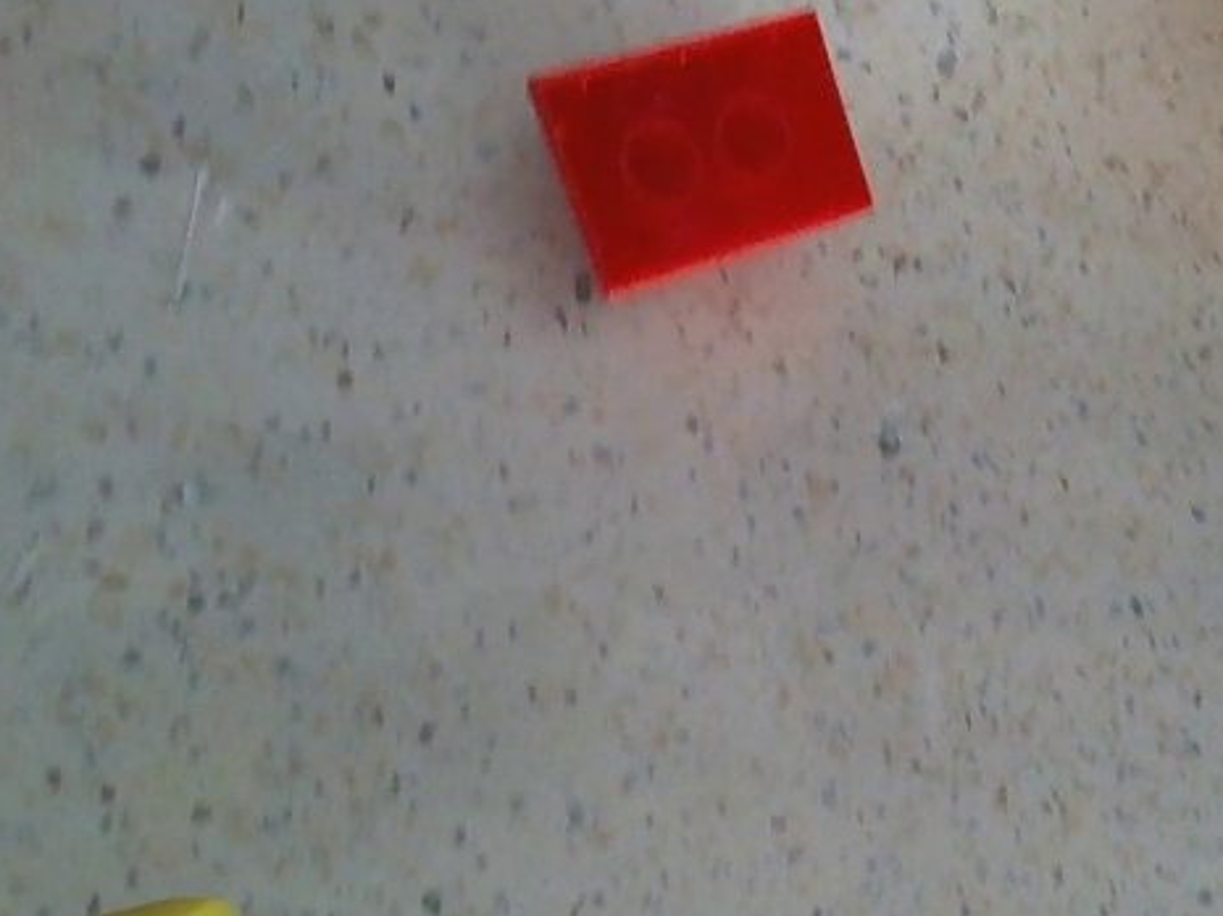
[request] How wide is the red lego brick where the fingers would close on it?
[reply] 1.2 in
